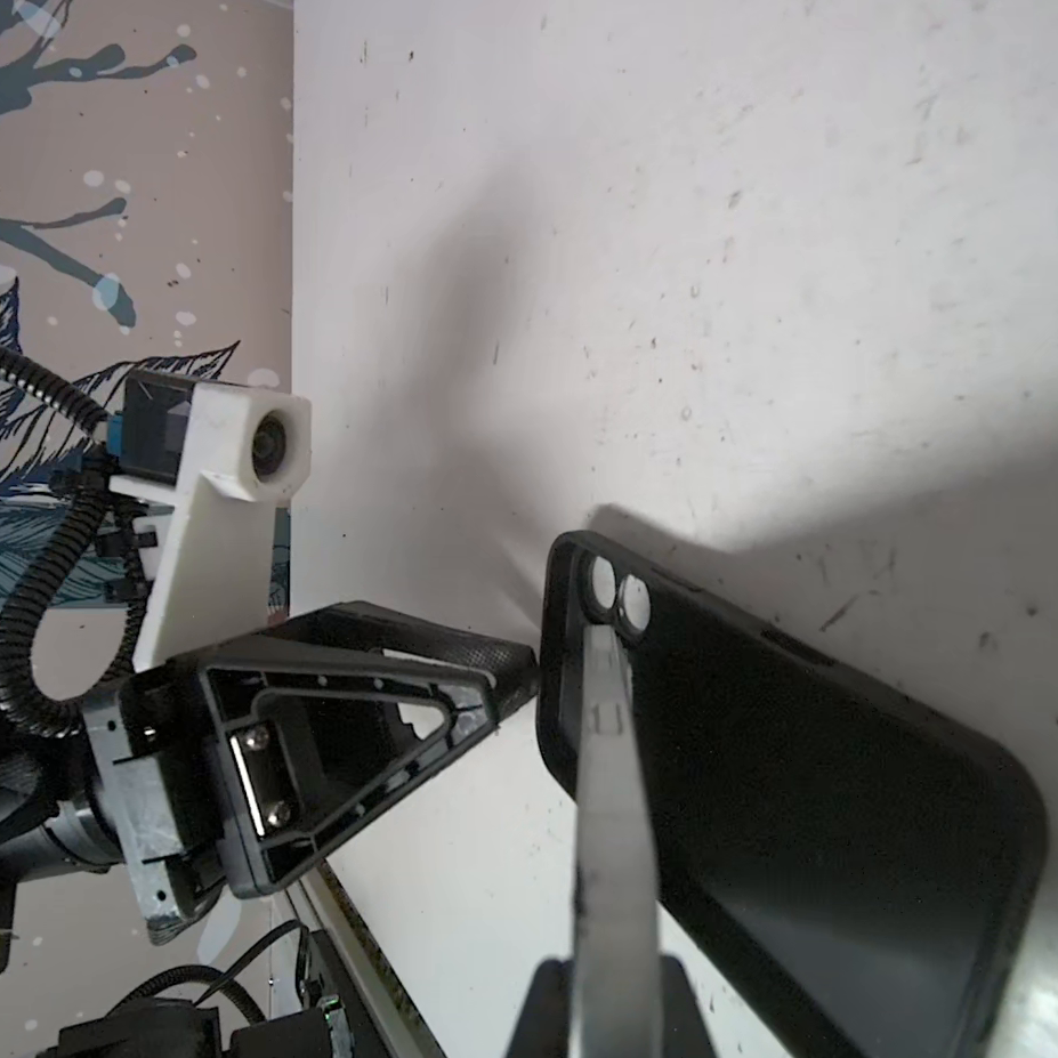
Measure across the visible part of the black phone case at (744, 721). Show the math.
Actual span ≈ 14.0 cm
Opposite edges: (581, 532), (998, 1016)
Span in pixels = √((998 - 581)² + (1016 - 532)²) = 639 px
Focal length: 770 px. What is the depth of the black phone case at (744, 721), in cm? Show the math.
Distance from the camera = focal length · actual span / span in pixels = 770 · 14.0 / 639 = 16.9 cm
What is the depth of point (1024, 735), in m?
0.122
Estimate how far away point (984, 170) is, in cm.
12.6
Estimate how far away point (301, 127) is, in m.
0.629
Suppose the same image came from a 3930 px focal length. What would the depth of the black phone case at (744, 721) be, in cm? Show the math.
Distance from the camera = focal length · actual span / span in pixels = 3930 · 14.0 / 639 = 86.1 cm
